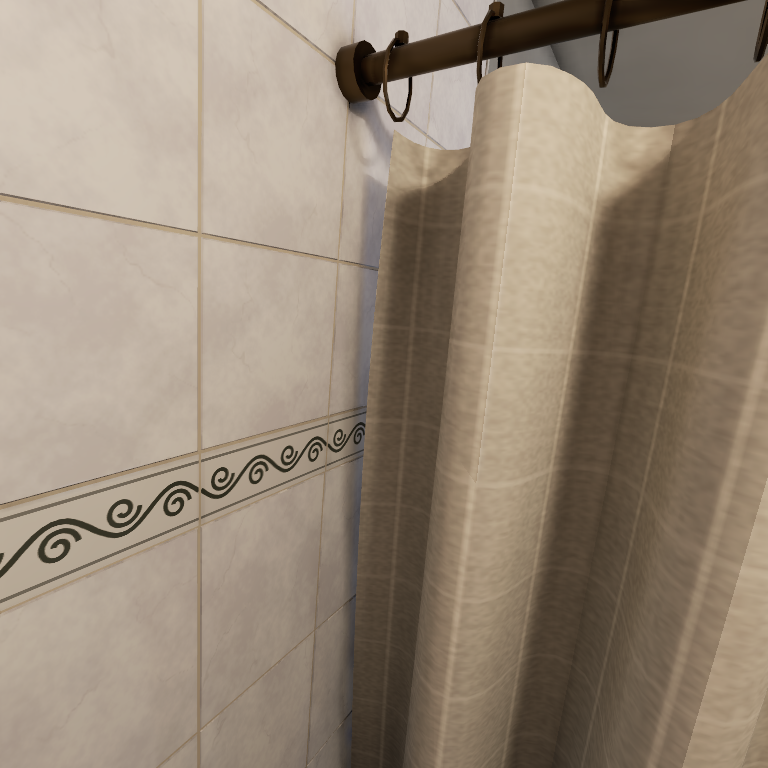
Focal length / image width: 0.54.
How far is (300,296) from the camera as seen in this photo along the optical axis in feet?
1.28

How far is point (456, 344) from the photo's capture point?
31.9 centimetres

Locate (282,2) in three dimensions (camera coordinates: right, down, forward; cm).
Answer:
(-7.6, -28.5, 32.0)

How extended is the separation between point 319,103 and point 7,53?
0.730 ft

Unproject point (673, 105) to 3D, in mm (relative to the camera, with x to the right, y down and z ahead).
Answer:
(707, -680, 1046)

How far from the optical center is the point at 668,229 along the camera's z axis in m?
0.32

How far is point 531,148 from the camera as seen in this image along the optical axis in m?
0.27

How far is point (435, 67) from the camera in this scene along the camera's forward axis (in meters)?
0.35

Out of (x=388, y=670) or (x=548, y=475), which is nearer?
(x=548, y=475)

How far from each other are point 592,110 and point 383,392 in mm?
296

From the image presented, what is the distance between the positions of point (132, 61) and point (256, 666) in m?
0.50

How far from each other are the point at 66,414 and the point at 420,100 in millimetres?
479

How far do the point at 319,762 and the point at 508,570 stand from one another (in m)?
0.45

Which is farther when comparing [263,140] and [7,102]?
[263,140]

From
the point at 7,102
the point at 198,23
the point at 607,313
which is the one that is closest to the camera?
the point at 7,102

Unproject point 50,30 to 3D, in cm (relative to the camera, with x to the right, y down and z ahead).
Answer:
(-16.6, -17.6, 21.3)

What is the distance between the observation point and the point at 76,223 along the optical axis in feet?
0.78

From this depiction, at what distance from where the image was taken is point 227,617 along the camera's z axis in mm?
384

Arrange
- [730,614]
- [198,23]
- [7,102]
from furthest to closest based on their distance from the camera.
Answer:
[198,23] → [730,614] → [7,102]

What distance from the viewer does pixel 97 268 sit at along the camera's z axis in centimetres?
24.9

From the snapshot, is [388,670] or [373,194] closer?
[373,194]

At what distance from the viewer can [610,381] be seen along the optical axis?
36.7 cm

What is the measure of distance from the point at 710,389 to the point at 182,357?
0.34 meters
